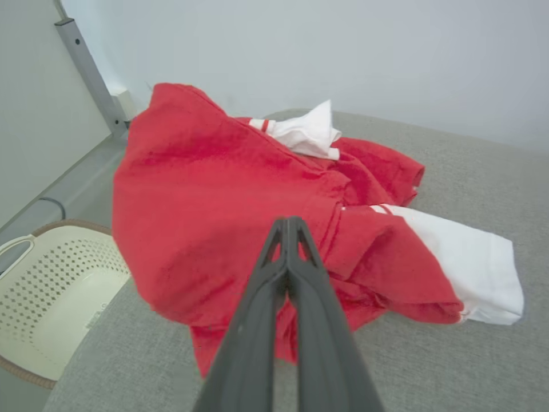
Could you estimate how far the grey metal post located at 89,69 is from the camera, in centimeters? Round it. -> 74
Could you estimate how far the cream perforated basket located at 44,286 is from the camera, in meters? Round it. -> 0.53
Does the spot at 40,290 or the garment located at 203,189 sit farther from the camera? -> spot at 40,290
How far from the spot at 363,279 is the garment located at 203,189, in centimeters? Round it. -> 10
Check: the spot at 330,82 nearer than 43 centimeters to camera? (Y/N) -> N
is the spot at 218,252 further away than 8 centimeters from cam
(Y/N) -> Y
